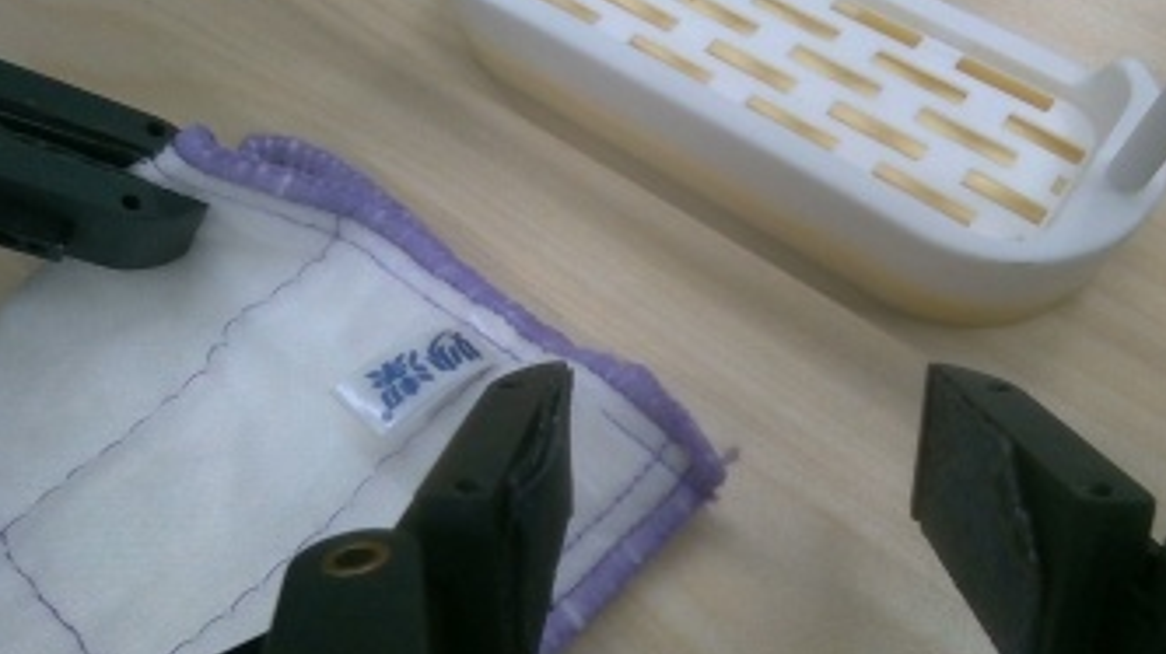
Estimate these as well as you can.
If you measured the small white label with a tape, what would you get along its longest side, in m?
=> 0.026m
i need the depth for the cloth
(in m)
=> 0.145m
